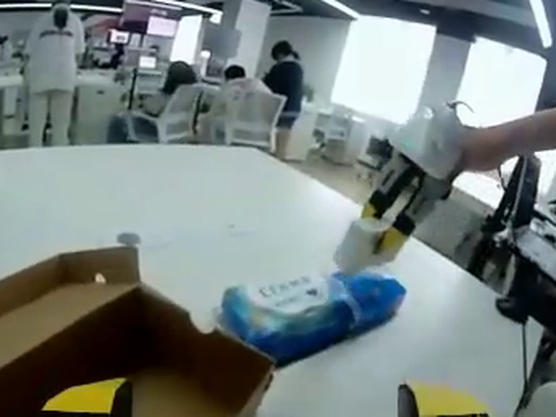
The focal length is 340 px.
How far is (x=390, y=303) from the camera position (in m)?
0.489

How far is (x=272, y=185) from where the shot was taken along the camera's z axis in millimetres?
975

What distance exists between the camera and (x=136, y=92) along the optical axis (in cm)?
298.5

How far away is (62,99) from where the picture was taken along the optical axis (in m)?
2.204

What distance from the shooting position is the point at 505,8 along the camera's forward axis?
117.91 inches

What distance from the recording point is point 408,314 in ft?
1.759

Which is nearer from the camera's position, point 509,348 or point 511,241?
point 509,348

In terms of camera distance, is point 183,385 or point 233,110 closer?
point 183,385

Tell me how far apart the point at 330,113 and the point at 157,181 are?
174.53 inches

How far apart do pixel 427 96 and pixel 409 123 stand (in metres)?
5.236

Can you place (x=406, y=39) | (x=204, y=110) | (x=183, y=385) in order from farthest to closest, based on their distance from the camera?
(x=406, y=39)
(x=204, y=110)
(x=183, y=385)

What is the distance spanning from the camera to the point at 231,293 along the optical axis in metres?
0.402

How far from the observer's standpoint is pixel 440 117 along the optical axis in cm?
32.1

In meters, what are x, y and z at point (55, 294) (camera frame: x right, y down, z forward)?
(-0.252, 0.093, 0.320)

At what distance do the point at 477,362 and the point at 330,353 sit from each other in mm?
269

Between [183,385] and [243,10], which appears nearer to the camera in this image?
[183,385]

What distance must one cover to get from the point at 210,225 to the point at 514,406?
62.9 cm

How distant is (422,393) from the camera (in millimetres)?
95

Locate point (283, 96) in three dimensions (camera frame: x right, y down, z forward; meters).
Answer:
(0.063, -1.084, 3.184)

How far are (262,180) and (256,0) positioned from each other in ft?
21.057

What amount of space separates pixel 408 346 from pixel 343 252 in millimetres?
189

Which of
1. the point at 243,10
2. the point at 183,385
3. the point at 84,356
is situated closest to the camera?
the point at 84,356

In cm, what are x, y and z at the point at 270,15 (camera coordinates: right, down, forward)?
(-9.7, -416.5, 653.4)
